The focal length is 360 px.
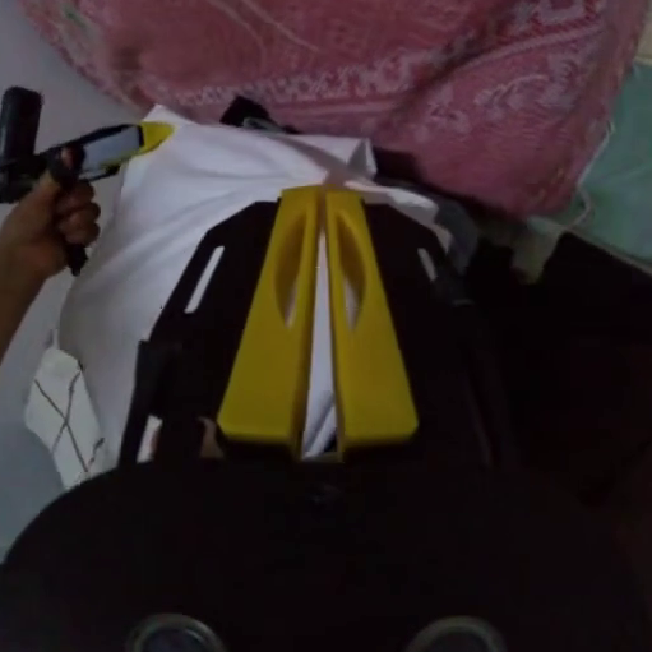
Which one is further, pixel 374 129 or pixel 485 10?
pixel 374 129

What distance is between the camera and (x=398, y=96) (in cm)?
29.2

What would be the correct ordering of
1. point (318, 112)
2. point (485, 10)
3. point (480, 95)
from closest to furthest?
1. point (485, 10)
2. point (480, 95)
3. point (318, 112)

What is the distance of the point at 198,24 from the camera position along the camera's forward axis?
1.024 feet

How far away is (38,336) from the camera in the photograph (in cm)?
115.7

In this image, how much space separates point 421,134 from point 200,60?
0.350 meters

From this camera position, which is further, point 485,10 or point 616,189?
point 616,189

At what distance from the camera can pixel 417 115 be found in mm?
313

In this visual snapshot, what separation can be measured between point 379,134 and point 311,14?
0.499 feet

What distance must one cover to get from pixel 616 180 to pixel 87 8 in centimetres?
88.6

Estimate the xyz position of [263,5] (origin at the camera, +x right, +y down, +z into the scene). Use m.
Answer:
(-0.064, -0.305, 0.251)

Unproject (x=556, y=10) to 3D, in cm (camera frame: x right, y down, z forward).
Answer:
(19.5, -24.2, 17.6)

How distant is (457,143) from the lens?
32.5 cm

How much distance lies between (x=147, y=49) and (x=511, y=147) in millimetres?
564

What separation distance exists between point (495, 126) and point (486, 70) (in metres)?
0.060

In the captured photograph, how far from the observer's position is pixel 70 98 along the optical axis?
78.0 centimetres

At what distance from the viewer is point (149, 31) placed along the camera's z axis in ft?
1.148

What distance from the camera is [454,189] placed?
37.9cm

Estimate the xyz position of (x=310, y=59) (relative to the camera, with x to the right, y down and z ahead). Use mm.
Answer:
(-17, -284, 313)

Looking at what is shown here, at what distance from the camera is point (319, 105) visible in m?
0.375

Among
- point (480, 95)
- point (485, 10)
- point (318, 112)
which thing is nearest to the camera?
point (485, 10)

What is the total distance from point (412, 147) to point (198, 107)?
0.481m
